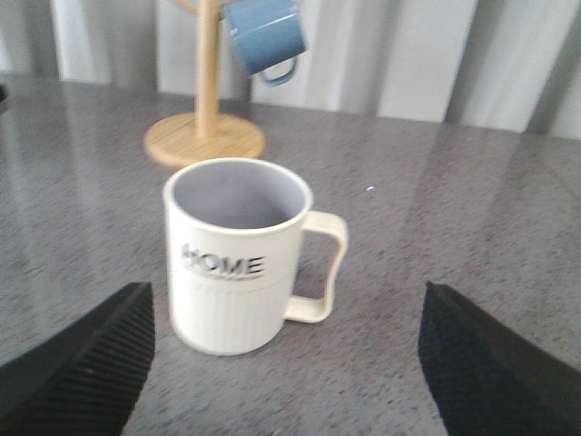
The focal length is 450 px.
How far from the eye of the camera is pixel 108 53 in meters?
0.63

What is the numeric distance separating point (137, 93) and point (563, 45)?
579mm

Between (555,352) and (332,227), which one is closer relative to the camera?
(332,227)

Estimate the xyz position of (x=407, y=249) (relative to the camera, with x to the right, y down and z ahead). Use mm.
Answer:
(104, 36, 389)

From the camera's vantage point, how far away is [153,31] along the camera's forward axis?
0.62 metres

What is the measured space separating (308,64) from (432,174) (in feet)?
0.76

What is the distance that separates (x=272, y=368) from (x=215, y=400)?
0.129ft

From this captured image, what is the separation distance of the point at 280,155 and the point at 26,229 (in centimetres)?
26.4

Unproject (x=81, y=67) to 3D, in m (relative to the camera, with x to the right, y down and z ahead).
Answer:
(-0.290, -0.196, 0.634)

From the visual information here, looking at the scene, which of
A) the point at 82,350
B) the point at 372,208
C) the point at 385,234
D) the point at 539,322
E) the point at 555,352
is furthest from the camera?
the point at 372,208

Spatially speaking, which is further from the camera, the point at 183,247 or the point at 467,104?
the point at 467,104

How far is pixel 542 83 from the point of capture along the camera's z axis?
2.030 ft

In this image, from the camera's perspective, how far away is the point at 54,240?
13.84 inches

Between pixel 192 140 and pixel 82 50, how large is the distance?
257 millimetres

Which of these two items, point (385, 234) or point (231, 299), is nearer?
point (231, 299)

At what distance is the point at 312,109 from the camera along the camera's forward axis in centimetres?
64.5

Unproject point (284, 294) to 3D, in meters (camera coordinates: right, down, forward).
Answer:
(-0.002, 0.054, 0.275)

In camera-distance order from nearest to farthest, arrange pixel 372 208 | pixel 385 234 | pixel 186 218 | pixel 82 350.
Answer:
pixel 82 350, pixel 186 218, pixel 385 234, pixel 372 208

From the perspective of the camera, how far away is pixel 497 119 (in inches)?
25.42

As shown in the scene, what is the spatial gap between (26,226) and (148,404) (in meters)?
0.20

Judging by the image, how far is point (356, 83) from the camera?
637mm

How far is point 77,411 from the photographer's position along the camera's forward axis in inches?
3.00

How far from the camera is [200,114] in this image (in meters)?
0.49
